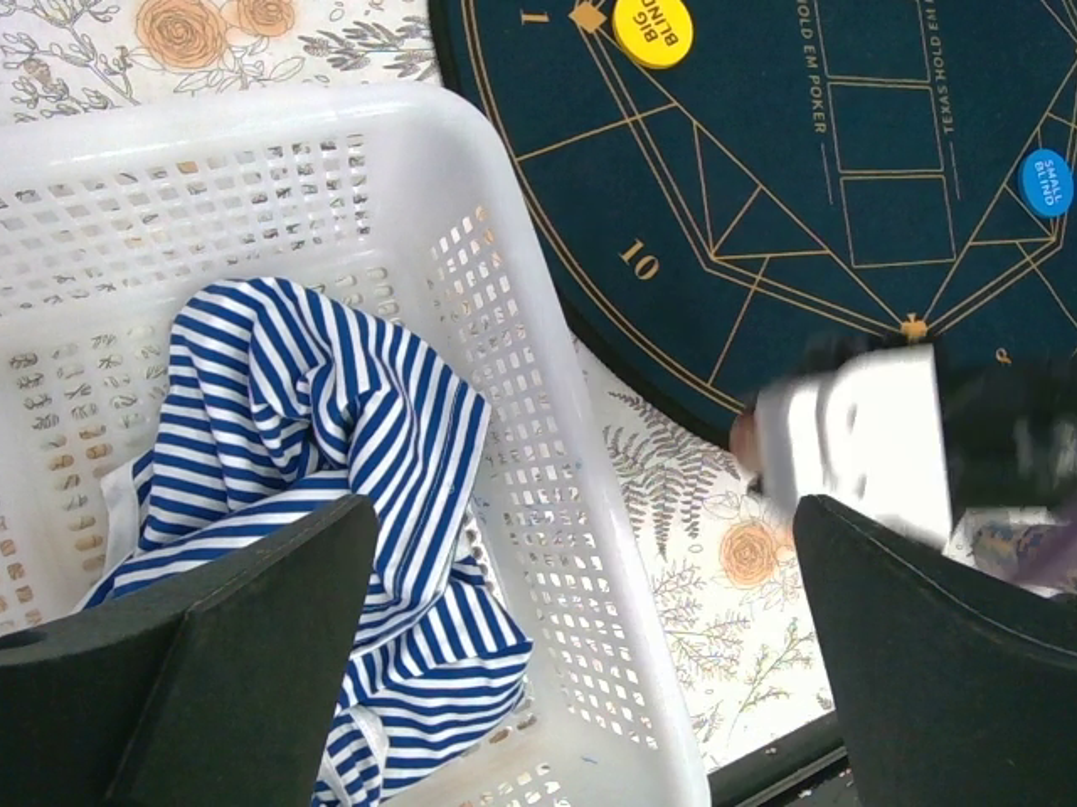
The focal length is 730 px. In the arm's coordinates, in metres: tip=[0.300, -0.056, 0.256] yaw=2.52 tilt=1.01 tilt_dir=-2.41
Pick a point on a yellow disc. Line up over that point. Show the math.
Yellow disc: pixel (662, 37)
Going straight down, the gripper lands at: (453, 490)
Offset right in the image ≈ 0.121 m
Offset up in the image ≈ 0.269 m
Image right, in the arm's axes = (cos(yaw), sin(yaw)) = (cos(2.52), sin(2.52)) = (-0.813, 0.582)
Image up, in the arm's axes = (-sin(yaw), cos(yaw)) = (-0.582, -0.813)
Move = offset right · image right + offset up · image up = 0.121 · (-0.813, 0.582) + 0.269 · (-0.582, -0.813) = (-0.255, -0.148) m
Target = tip + move = (0.300, -0.056) + (-0.255, -0.148) = (0.045, -0.204) m
Length of the move = √((-0.255)² + (-0.148)²) = 0.295 m
Lined up already (within 0.02 m)? 0.295 ≥ 0.02, so no
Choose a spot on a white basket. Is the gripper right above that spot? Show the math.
White basket: pixel (68, 222)
Going straight down, the gripper lands at: (453, 490)
Offset right in the image ≈ -0.149 m
Offset up in the image ≈ 0.098 m
Image right, in the arm's axes = (cos(yaw), sin(yaw)) = (cos(2.52), sin(2.52)) = (-0.813, 0.582)
Image up, in the arm's axes = (-sin(yaw), cos(yaw)) = (-0.582, -0.813)
Move = offset right · image right + offset up · image up = -0.149 · (-0.813, 0.582) + 0.098 · (-0.582, -0.813) = (0.064, -0.166) m
Target = tip + move = (0.300, -0.056) + (0.064, -0.166) = (0.364, -0.222) m
Length of the move = √(0.064² + (-0.166)²) = 0.178 m
Lined up (within 0.02 m)? 0.178 ≥ 0.02, so no
